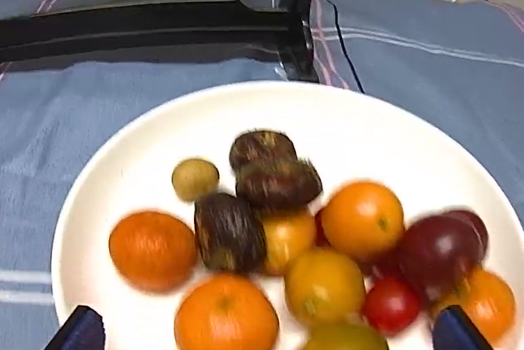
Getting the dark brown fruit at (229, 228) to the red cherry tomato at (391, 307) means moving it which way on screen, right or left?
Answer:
right
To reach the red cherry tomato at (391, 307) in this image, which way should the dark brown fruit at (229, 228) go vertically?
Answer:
down
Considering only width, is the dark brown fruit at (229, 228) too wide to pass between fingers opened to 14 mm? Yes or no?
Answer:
yes
